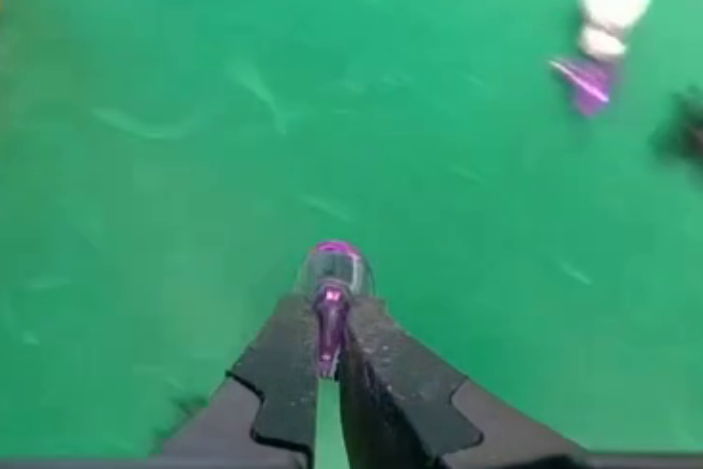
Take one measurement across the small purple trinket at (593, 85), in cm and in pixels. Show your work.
Actual size: about 2.1 cm
Edges: (577, 58), (606, 106)
Apparent size = sqrt((606 - 577)^2 + (106 - 58)^2) = 56 px
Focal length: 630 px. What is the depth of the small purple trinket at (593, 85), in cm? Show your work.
Distance from the camera = focal length * actual size / apparent size = 630 * 2.1 / 56 = 23.6 cm
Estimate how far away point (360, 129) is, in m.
0.24
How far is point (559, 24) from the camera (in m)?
0.23
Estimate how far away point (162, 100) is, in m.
0.26
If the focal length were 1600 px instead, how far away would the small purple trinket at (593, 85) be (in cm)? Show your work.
Distance from the camera = focal length * actual size / apparent size = 1600 * 2.1 / 56 = 60.0 cm
